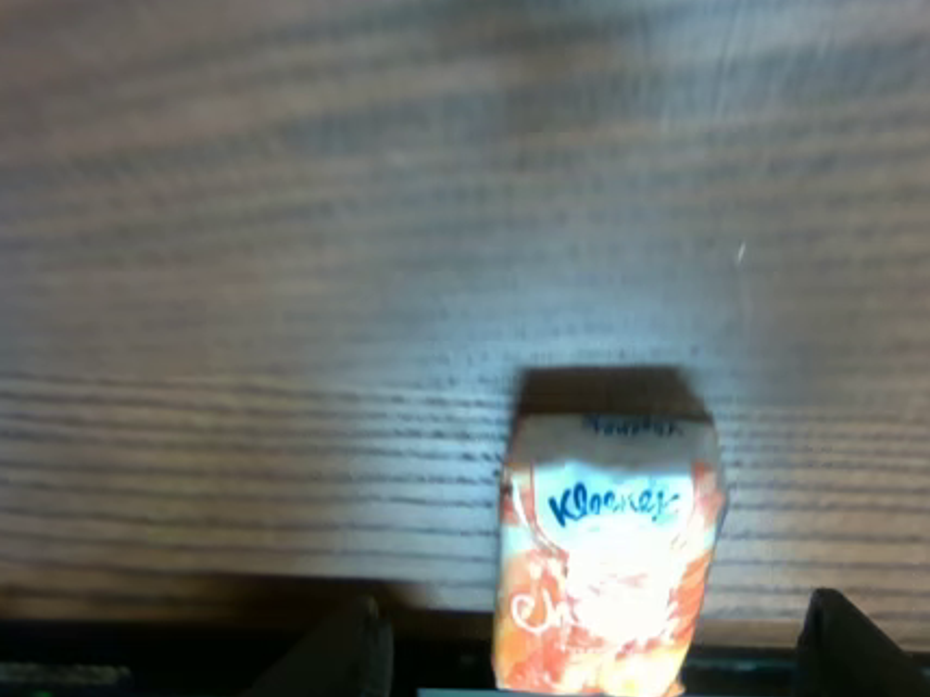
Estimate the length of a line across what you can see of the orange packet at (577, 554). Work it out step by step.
True size: about 4.9 cm
Edge pixels: (500, 550), (708, 561)
Apparent size = sqrt((708 - 500)^2 + (561 - 550)^2) = 208 px
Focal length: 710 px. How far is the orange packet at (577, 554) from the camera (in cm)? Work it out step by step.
Distance = focal length * true size / apparent size = 710 * 4.9 / 208 = 16.7 cm
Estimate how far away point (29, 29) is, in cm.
14.2
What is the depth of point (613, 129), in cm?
15.0
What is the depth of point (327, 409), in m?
0.180
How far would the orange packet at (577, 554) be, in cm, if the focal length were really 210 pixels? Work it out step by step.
Distance = focal length * true size / apparent size = 210 * 4.9 / 208 = 4.9 cm
